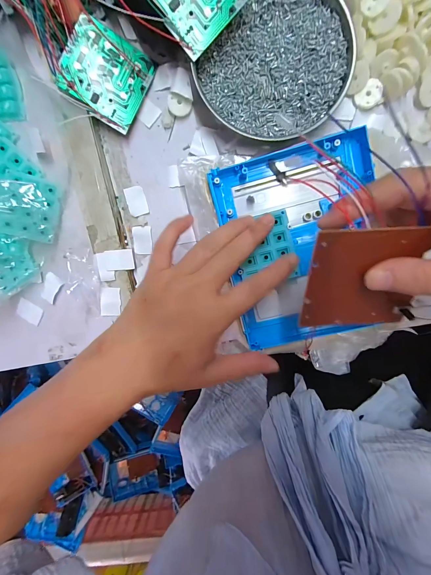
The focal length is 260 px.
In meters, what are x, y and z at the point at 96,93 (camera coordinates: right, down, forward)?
(-0.110, -0.178, 0.243)

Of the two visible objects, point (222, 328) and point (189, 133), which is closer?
point (222, 328)

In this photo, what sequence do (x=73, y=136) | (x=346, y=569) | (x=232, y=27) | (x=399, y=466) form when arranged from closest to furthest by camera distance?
(x=346, y=569) < (x=399, y=466) < (x=232, y=27) < (x=73, y=136)

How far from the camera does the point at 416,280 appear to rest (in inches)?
5.73

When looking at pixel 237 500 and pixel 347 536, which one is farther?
pixel 237 500

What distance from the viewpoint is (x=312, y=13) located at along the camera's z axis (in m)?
0.23

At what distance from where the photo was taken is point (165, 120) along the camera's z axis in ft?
0.85

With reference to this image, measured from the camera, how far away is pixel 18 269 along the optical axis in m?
0.27

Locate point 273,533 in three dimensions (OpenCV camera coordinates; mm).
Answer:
(37, 156, 168)

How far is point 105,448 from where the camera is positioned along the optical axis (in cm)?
62.1

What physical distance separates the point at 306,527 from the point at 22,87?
423 mm

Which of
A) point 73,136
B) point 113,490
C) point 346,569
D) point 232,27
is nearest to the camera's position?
point 346,569

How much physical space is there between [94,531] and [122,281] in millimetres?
842

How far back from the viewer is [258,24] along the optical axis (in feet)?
0.77

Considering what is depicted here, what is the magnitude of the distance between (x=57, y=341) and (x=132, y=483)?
2.093 feet

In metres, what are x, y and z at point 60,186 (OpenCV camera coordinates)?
(-0.154, -0.100, 0.263)

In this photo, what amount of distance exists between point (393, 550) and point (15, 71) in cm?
46.3

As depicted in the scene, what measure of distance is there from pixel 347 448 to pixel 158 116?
0.34m

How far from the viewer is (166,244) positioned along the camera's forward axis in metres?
0.21

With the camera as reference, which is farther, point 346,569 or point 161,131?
point 161,131

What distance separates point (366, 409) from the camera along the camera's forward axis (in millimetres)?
300

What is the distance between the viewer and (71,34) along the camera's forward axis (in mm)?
233

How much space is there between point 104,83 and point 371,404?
16.88 inches
